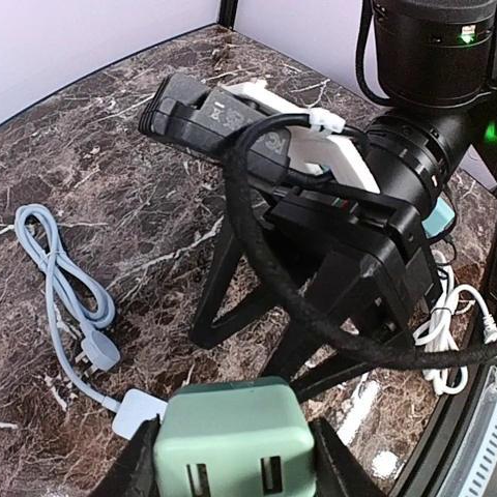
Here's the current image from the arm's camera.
Operator check: the plug located at (x=100, y=351) left or right of TCP? -> left
how far forward along the gripper's pointing direction is the plug located at (x=100, y=351) relative to the finger tips -> roughly 6.4 in
